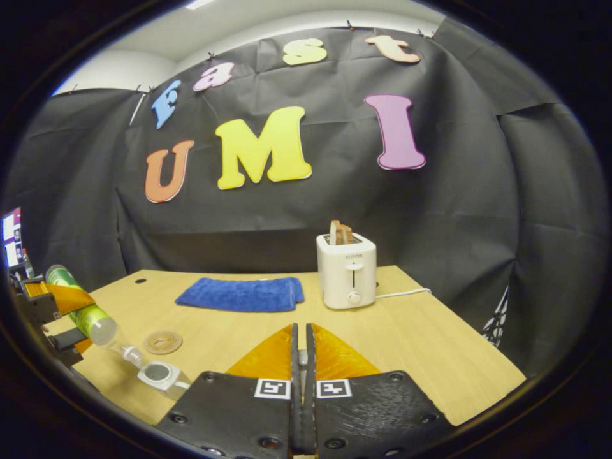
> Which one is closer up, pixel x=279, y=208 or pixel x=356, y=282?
Pixel x=356, y=282.
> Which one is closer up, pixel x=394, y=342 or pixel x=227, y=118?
Pixel x=394, y=342.
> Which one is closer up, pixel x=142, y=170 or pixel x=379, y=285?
Pixel x=379, y=285.
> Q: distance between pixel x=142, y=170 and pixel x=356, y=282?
1087 millimetres.
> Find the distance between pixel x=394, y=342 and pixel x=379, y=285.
239 millimetres.
